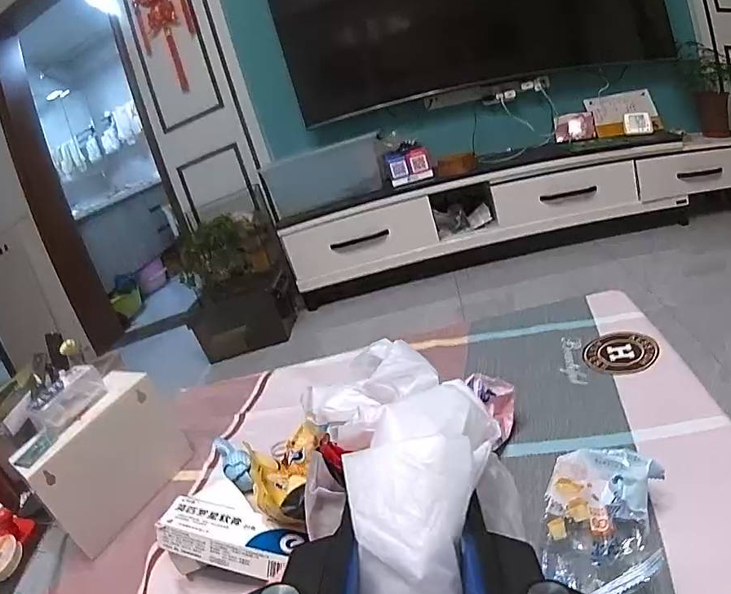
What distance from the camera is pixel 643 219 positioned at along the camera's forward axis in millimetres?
1869

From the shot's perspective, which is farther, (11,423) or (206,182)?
(206,182)

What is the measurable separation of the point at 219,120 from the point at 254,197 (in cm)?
40.6

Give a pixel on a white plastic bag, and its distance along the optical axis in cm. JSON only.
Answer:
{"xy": [415, 489], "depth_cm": 9.3}

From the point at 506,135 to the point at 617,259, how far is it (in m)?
0.73

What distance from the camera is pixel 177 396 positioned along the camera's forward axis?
2.366ft

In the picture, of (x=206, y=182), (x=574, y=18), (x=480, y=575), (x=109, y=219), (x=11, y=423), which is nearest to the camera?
(x=480, y=575)

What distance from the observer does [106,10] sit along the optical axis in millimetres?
1975

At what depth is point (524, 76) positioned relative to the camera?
1930 millimetres

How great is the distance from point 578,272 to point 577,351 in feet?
4.30

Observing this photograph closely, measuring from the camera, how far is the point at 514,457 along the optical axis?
393mm

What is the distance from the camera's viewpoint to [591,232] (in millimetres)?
1917

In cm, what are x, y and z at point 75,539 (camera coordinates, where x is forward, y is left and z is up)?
(41.3, 31.0, -23.4)

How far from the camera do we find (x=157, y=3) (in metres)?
1.94

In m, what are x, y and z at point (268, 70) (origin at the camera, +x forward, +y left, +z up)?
(2.057, 0.446, 1.016)

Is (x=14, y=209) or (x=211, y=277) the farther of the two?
(x=14, y=209)

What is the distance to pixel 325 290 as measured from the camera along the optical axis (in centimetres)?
212.0

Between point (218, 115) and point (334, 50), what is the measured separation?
597 millimetres
